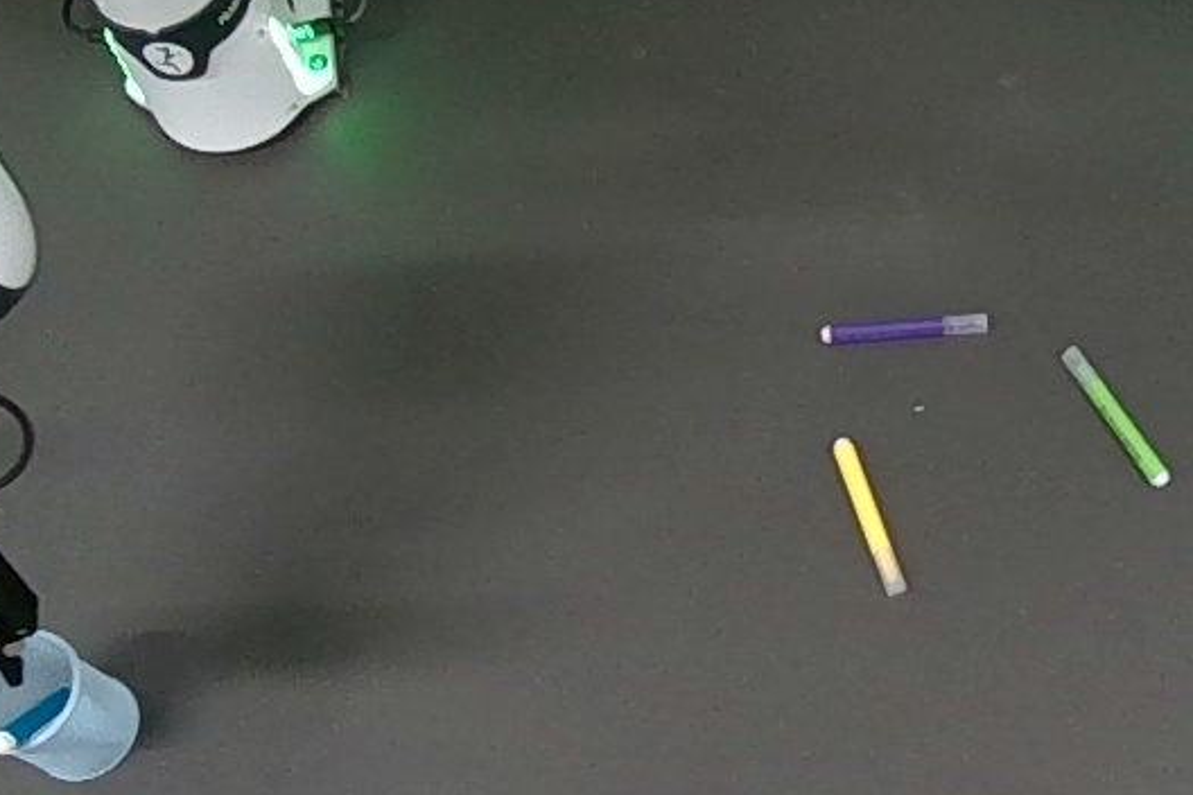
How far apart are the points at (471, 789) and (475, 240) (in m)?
0.46
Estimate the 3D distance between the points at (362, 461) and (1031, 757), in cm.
56.5
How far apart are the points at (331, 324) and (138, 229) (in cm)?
20.0
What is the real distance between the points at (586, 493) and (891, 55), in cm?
47.1
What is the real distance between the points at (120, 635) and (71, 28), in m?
0.57
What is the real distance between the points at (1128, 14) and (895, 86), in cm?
21.6
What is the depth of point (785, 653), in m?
1.09
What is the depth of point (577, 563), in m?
1.13
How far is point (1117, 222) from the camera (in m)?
1.20
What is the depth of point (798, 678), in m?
1.08
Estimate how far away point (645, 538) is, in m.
1.13
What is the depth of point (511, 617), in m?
1.11
